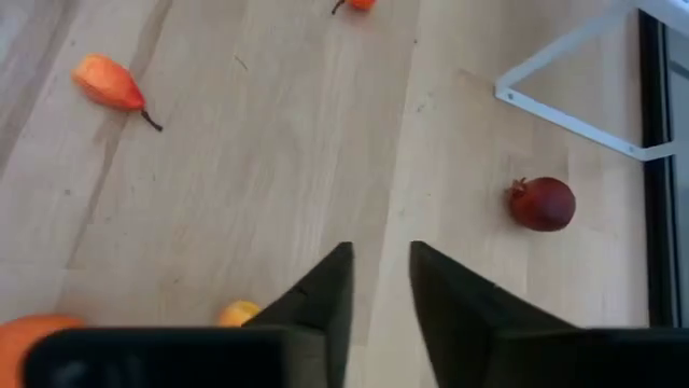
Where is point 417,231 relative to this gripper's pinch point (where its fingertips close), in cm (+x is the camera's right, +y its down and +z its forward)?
(4.6, 0.9, 16.6)

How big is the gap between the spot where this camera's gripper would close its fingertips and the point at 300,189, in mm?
148

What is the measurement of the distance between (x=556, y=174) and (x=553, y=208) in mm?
81

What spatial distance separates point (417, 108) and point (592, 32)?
131 millimetres

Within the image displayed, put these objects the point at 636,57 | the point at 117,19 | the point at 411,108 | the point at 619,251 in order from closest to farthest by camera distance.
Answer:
the point at 117,19, the point at 411,108, the point at 619,251, the point at 636,57

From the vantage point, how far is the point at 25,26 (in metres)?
0.207

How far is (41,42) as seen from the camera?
0.684 ft

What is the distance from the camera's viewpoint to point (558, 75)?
366 mm

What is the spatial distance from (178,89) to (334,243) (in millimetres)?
148

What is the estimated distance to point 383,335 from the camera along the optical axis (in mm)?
250

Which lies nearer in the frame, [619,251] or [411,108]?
[411,108]

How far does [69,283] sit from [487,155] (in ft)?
1.044

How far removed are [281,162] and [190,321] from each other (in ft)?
0.385

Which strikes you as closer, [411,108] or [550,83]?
[411,108]

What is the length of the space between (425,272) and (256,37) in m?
0.234

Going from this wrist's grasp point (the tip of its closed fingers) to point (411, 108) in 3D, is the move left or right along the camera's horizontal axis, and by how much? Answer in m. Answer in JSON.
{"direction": "right", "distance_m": 0.045}

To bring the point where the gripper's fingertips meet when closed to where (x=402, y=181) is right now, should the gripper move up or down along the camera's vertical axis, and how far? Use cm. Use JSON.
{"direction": "up", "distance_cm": 3.0}

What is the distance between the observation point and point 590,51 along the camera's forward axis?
393 mm

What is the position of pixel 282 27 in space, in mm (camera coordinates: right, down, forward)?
(-48, -129, 265)

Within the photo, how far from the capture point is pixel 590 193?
1.150 feet

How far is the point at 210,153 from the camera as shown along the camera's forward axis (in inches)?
9.10

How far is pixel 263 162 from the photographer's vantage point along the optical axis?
24.3 centimetres

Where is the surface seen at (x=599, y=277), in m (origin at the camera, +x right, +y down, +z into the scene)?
(0.246, 0.079, 0.335)

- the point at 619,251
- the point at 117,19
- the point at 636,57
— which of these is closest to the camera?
the point at 117,19

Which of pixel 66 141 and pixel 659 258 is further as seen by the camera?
pixel 659 258

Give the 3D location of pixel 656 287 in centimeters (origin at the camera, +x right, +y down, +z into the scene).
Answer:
(31.7, 9.3, 35.2)

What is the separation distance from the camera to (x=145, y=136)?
8.64 inches
